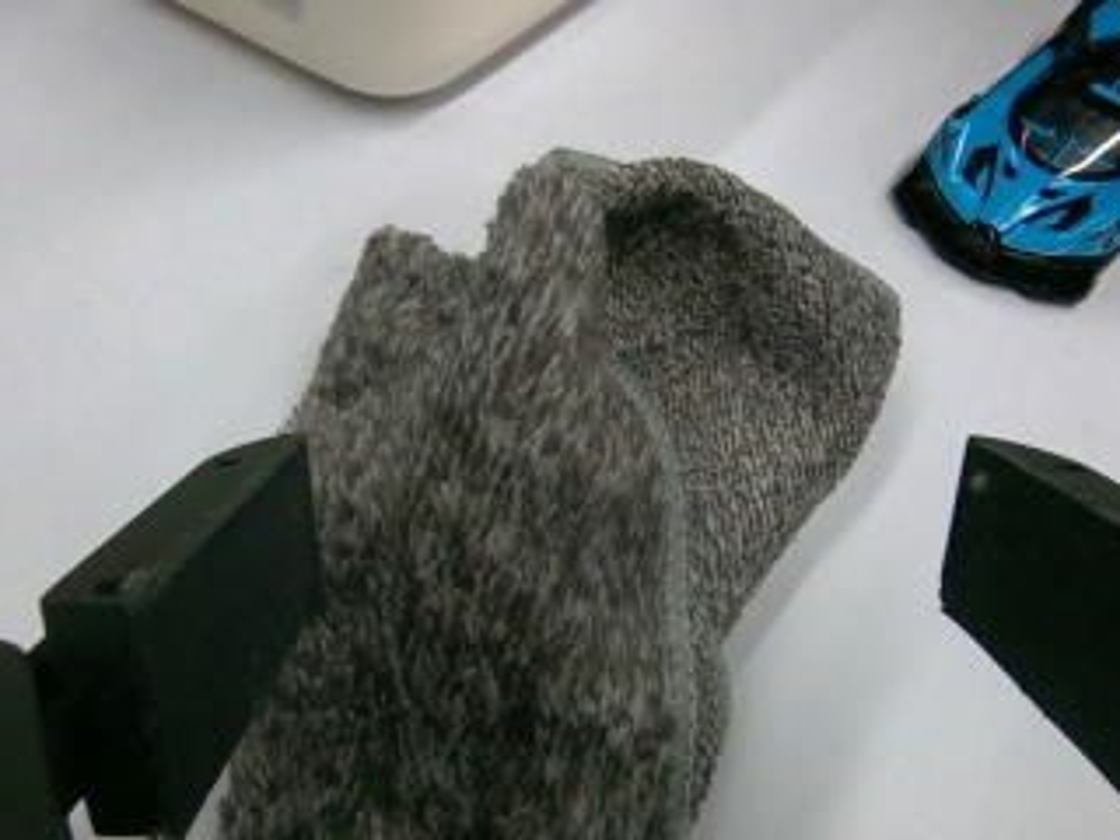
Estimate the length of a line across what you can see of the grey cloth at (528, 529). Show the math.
True size: about 10.5 cm
Endpoints: (293, 424), (734, 621)
Apparent size = sqrt((734 - 293)^2 + (621 - 424)^2) = 483 px
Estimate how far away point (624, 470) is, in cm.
13.3
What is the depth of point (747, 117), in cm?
27.5
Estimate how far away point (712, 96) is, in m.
0.280
